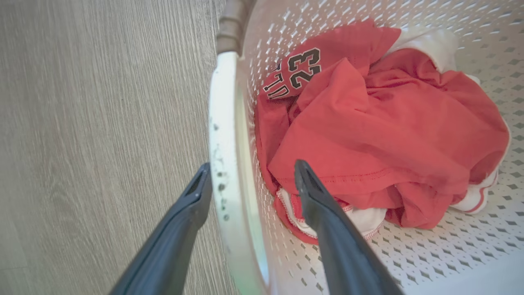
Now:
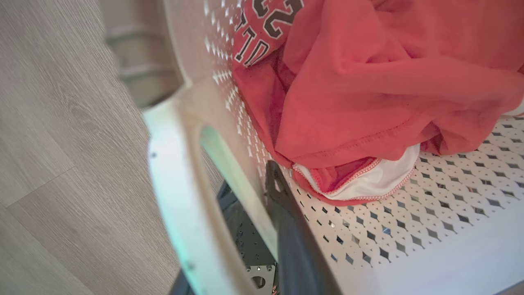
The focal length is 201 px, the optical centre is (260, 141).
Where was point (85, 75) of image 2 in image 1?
[92, 162]
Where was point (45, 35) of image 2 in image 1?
[61, 94]
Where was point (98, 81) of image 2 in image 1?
[105, 176]
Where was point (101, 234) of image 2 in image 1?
out of view
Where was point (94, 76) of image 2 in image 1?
[103, 169]
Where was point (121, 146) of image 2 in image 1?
[100, 266]
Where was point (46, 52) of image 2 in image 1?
[53, 115]
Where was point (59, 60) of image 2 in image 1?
[65, 131]
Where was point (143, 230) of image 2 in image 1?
out of view
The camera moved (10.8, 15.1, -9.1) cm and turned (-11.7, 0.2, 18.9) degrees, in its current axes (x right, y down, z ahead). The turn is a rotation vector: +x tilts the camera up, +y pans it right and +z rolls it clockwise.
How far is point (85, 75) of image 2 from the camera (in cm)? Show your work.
Match in image 1: (92, 162)
Lens distortion: too large to triangulate
Estimated depth: about 32.4 cm
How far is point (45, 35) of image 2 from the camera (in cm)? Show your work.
Match in image 1: (61, 94)
Lens distortion: too large to triangulate
Estimated depth: about 30.2 cm
